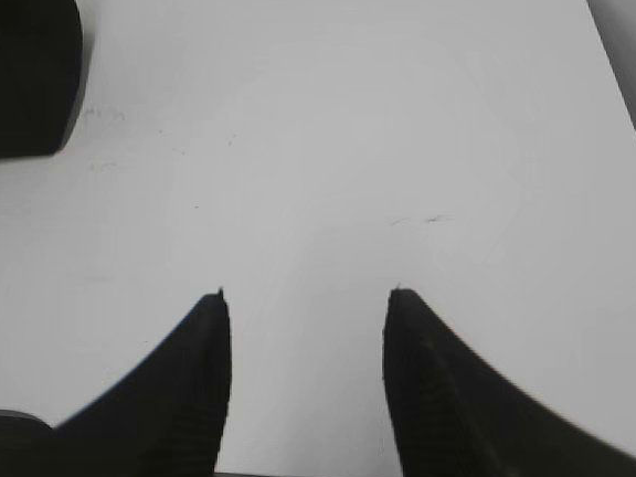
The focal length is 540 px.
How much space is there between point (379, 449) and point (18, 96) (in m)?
0.327

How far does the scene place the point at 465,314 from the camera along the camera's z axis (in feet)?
1.173

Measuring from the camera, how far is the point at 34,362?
33.3 cm

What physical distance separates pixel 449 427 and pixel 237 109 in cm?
40.3

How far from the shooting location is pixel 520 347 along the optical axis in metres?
0.347

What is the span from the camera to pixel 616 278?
376mm

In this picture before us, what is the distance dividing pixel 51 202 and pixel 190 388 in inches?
14.16

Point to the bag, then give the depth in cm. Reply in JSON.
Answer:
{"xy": [16, 69], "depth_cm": 35.9}

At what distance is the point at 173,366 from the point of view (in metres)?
0.087

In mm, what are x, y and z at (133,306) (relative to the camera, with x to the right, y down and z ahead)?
(-120, 44, 354)

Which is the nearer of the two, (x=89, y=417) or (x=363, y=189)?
(x=89, y=417)

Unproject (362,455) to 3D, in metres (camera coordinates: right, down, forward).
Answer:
(0.025, 0.122, 0.311)

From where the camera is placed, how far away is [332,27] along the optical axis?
1.672 ft

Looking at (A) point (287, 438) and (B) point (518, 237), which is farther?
(B) point (518, 237)

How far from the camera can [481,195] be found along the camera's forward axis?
0.409 metres

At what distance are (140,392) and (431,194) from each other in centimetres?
35.1

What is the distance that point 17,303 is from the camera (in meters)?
0.353

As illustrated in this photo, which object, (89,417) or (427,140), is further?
(427,140)
